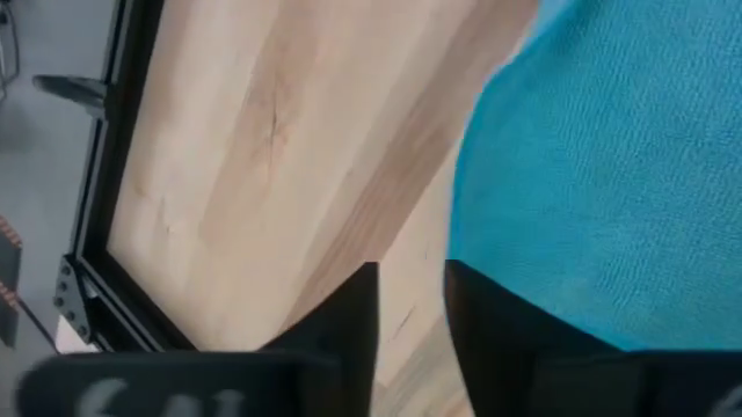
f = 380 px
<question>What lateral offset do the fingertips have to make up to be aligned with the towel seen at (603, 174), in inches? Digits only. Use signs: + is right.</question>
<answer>3.3</answer>
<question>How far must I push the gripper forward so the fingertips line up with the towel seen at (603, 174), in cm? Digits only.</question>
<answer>5.5</answer>
